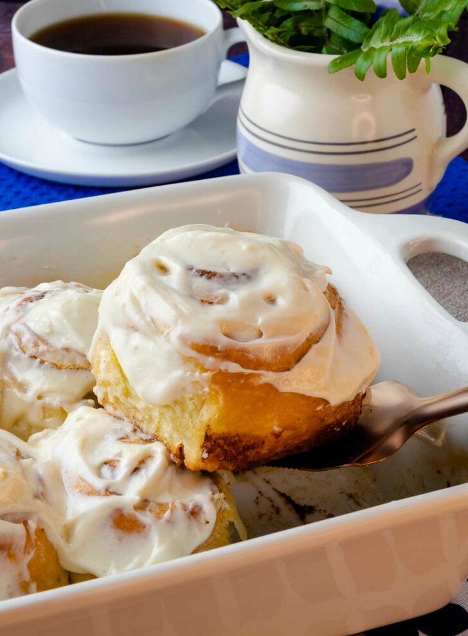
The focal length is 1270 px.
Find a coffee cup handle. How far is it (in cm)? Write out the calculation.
Pixel: (226, 44)
Opposite edges: (226, 94), (234, 26)
Apparent span = √((234 − 226)² + (94 − 26)²) = 68 px
Physical span ≈ 3.4 cm
Depth = focal length × physical span ÷ apparent span = 1270 × 3.4 ÷ 68 = 63.5 cm
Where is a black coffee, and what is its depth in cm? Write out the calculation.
Pixel: (117, 33)
Opposite edges: (29, 37), (204, 32)
Apparent span = √((204 − 29)² + (37 − 32)²) = 175 px
Physical span ≈ 8.8 cm
Depth = focal length × physical span ÷ apparent span = 1270 × 8.8 ÷ 175 = 63.9 cm
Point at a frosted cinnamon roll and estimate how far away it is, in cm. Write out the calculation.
Pixel: (229, 349)
Opposite edges: (100, 315), (368, 382)
Apparent span = √((368 − 100)² + (382 − 315)²) = 276 px
Physical span ≈ 8.7 cm
Depth = focal length × physical span ÷ apparent span = 1270 × 8.7 ÷ 276 = 40.0 cm
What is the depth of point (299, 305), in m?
0.404
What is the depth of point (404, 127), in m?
0.536
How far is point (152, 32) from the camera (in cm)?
64.2
